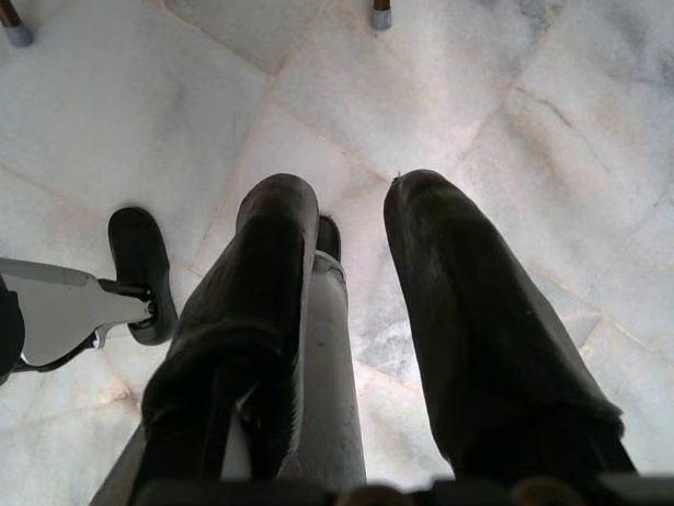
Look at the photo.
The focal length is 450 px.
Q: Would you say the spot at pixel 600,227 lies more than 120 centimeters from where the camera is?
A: nope
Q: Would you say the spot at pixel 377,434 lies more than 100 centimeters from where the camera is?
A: nope
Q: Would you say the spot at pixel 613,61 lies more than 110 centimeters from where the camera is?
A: nope
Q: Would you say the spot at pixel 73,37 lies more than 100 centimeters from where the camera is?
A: nope
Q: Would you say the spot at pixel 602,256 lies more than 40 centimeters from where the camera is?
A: yep
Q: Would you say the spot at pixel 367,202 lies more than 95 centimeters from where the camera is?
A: nope
